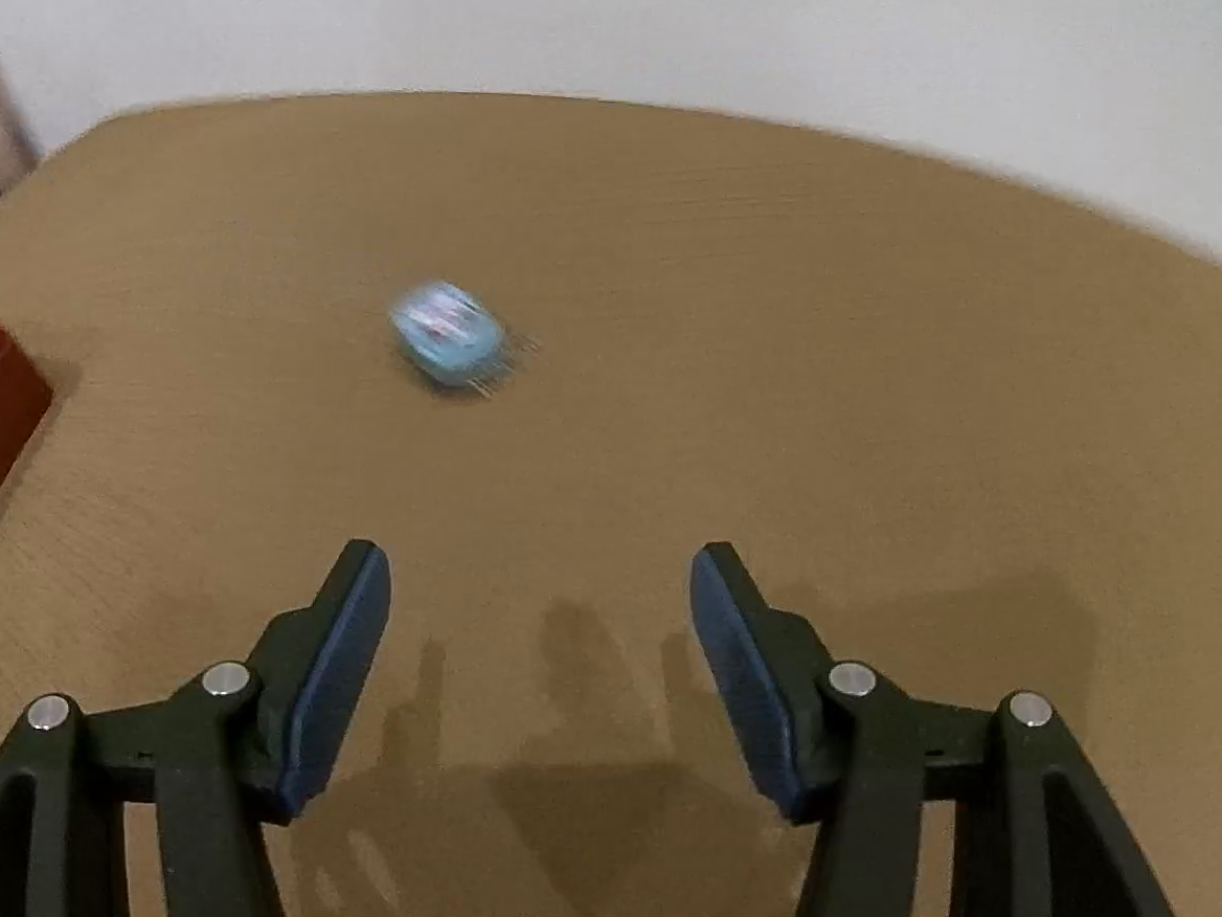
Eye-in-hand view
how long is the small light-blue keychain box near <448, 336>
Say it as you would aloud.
Five centimetres.
